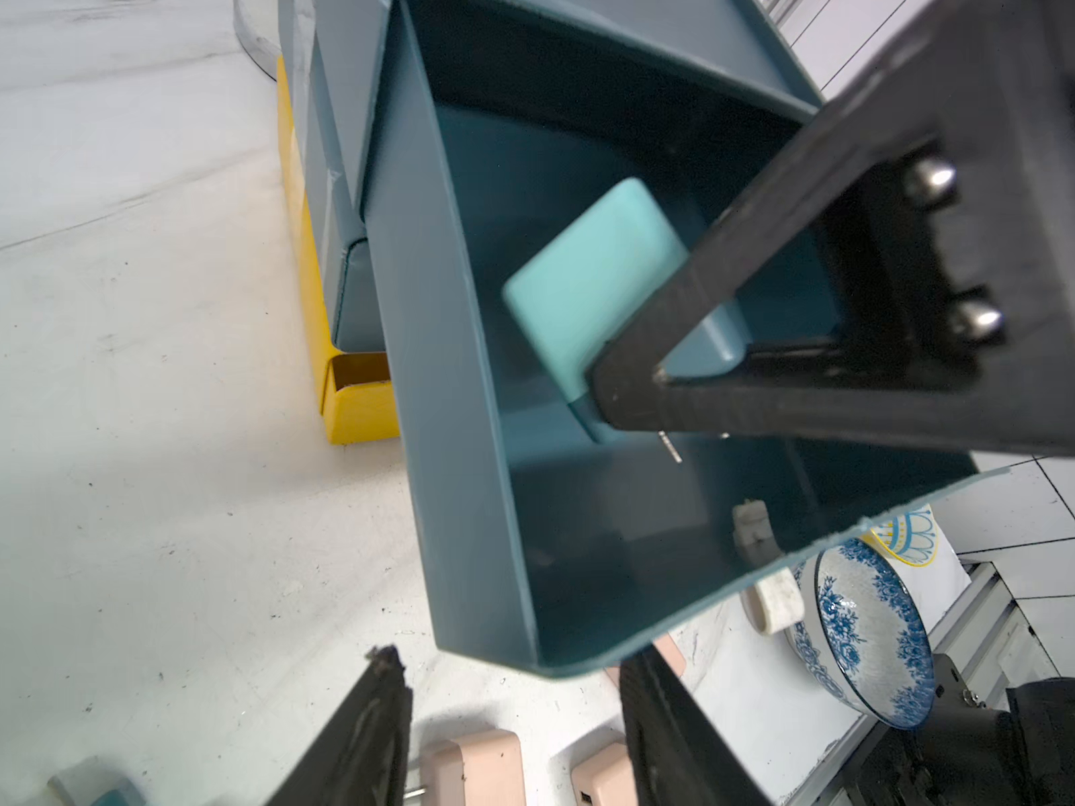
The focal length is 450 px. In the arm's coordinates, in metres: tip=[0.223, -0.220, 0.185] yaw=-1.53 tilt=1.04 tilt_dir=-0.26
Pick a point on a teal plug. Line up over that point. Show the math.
Teal plug: at (593, 275)
Where the gripper would land: (352, 663)
Error right in the image ~ 0.008 m
Error up in the image ~ 0.073 m
Image right, in the arm's axes = (cos(yaw), sin(yaw)) = (cos(-1.53), sin(-1.53)) = (0.041, -0.999)
Image up, in the arm's axes = (-sin(yaw), cos(yaw)) = (0.999, 0.041)
Move = error right * image right + error up * image up = 0.008 * (0.041, -0.999) + 0.073 * (0.999, 0.041) = (0.073, -0.005) m
Target = tip + move = (0.223, -0.220) + (0.073, -0.005) = (0.296, -0.225) m
Length of the move = sqrt(0.073**2 + (-0.005)**2) = 0.073 m
Lined up before moving (within 0.02 m)? 0.073 >= 0.02, so no
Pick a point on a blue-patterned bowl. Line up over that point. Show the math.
Blue-patterned bowl: at (857, 639)
Where the gripper would land: (352, 663)
Error right in the image ~ 0.400 m
Error up in the image ~ 0.014 m
Image right, in the arm's axes = (cos(yaw), sin(yaw)) = (cos(-1.53), sin(-1.53)) = (0.041, -0.999)
Image up, in the arm's axes = (-sin(yaw), cos(yaw)) = (0.999, 0.041)
Move = error right * image right + error up * image up = 0.400 * (0.041, -0.999) + 0.014 * (0.999, 0.041) = (0.030, -0.399) m
Target = tip + move = (0.223, -0.220) + (0.030, -0.399) = (0.253, -0.619) m
Length of the move = sqrt(0.030**2 + (-0.399)**2) = 0.400 m
Lined up before moving (within 0.02 m)? 0.400 >= 0.02, so no
